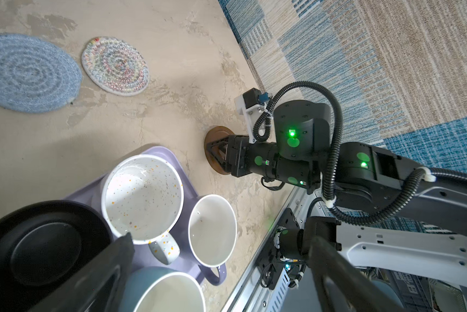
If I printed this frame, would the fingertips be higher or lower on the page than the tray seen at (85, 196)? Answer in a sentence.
In the frame, the fingertips appear lower than the tray seen at (85, 196).
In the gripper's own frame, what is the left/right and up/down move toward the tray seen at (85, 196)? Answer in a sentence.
It's 17.9 centimetres left and 8.2 centimetres down in the gripper's frame.
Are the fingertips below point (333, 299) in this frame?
No.
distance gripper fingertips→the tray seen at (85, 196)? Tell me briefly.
roughly 23.5 centimetres
